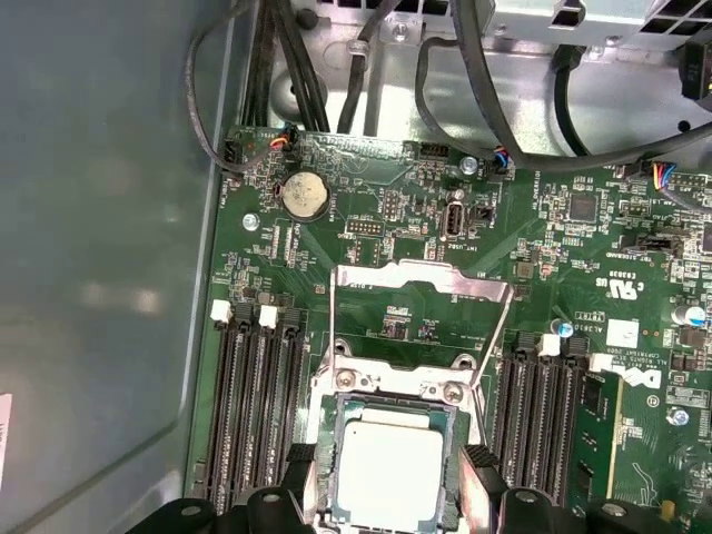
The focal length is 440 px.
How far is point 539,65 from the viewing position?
209 mm

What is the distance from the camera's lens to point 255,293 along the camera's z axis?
0.653 ft

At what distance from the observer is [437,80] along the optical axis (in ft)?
0.696

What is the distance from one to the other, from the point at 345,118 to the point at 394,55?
4.0cm

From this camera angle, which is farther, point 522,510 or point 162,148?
point 162,148

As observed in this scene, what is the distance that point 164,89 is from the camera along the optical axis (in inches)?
5.92

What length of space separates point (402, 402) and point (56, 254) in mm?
138

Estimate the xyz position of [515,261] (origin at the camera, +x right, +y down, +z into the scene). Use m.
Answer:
(0.071, -0.005, 0.193)

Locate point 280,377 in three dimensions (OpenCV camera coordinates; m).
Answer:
(-0.033, 0.046, 0.196)

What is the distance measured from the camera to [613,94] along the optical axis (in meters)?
0.207

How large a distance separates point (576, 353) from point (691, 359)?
59mm

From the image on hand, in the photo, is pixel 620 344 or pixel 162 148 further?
pixel 620 344

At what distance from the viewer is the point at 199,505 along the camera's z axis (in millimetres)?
104

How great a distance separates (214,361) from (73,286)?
9.0 cm

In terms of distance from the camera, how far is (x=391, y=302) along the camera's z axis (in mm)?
196

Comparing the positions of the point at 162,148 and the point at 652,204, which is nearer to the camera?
the point at 162,148

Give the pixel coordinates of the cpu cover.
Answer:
[423, 282]

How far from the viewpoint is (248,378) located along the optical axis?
0.194 m
